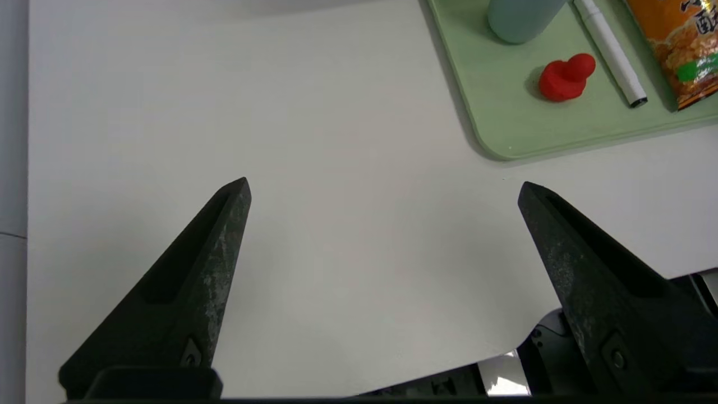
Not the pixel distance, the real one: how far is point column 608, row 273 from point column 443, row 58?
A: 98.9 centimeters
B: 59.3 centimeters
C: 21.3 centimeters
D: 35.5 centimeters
D
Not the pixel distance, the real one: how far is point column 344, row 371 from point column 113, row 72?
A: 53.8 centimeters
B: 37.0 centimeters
B
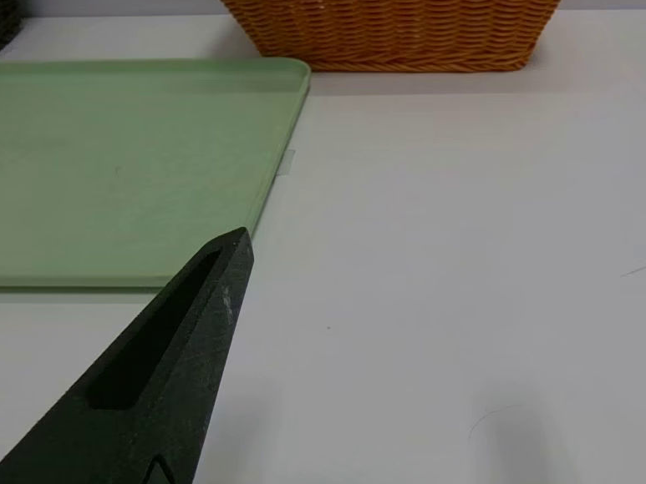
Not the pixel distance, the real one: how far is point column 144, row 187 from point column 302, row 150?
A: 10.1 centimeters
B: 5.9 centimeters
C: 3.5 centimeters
A
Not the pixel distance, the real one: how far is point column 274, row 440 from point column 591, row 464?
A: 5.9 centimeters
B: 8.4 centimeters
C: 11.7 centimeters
C
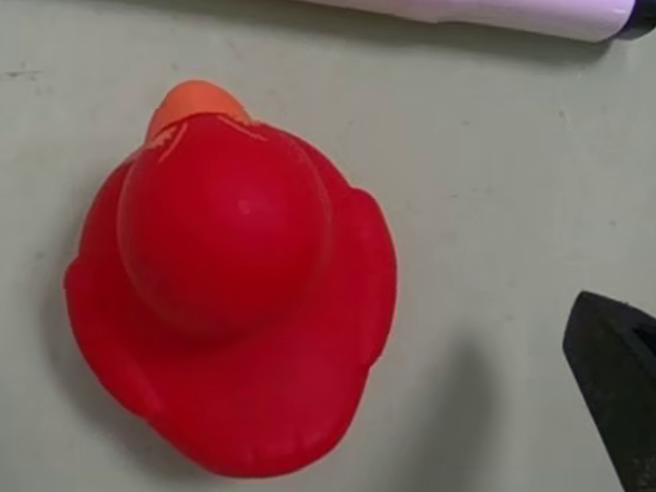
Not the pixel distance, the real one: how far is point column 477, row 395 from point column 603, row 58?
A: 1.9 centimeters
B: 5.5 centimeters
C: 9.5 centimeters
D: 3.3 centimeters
B
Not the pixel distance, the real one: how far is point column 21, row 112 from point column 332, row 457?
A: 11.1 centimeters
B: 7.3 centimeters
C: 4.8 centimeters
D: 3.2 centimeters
B
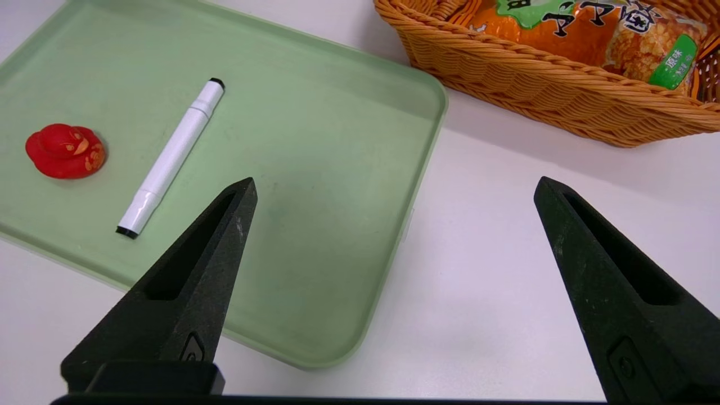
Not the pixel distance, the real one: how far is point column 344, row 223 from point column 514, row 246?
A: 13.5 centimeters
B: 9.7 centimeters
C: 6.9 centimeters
A
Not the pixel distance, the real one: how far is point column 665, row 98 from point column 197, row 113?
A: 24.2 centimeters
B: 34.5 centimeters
B
